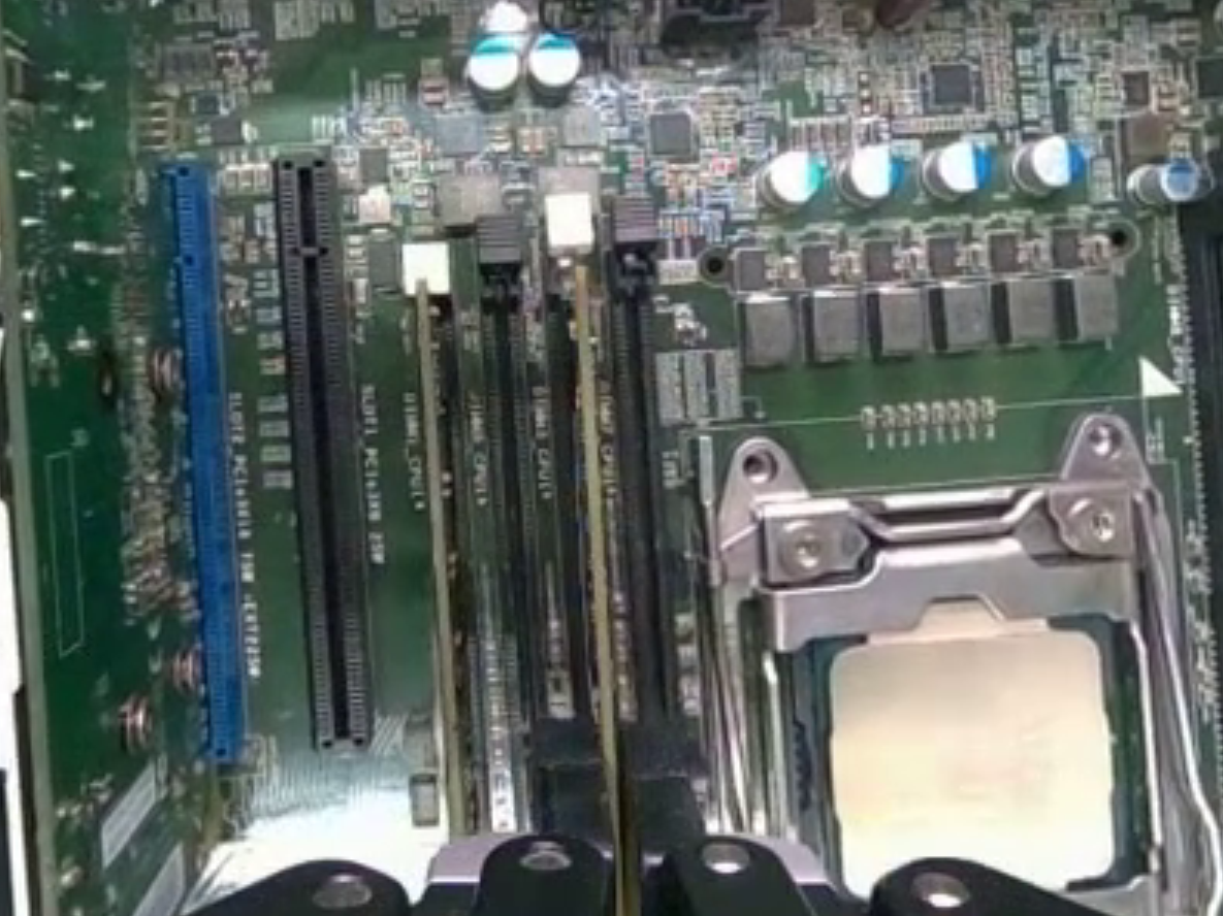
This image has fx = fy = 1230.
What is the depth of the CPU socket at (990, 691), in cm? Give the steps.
Physical span ≈ 7.6 cm
Edge pixels: (710, 709), (1186, 679)
Apparent span = √((1186 - 710)² + (709 - 679)²) = 477 px
Distance from the camera = focal length × physical span / apparent span = 1230 × 7.6 / 477 = 19.6 cm
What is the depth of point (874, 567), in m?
0.190
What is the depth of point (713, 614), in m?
0.191
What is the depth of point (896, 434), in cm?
19.6
